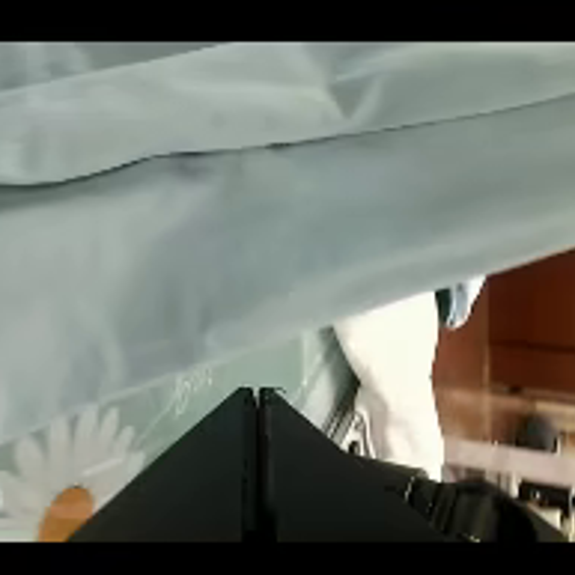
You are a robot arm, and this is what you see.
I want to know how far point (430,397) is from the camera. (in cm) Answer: 75.5cm
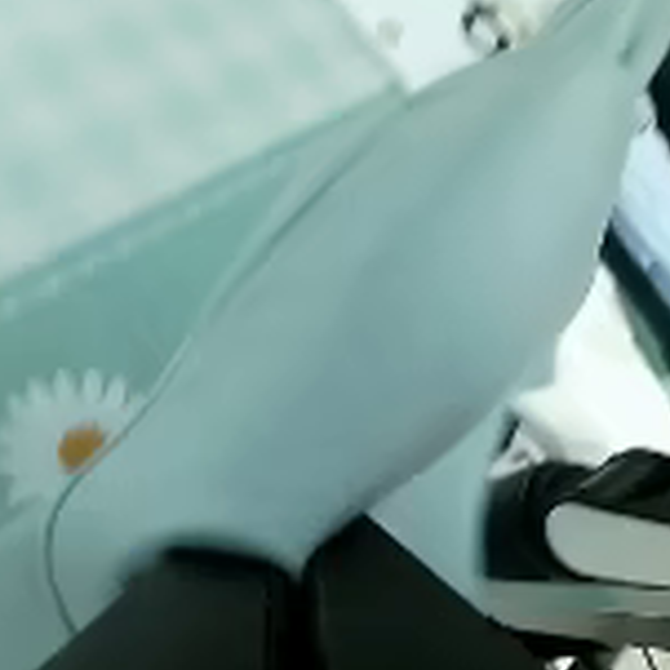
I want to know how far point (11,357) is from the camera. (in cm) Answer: 68.3cm
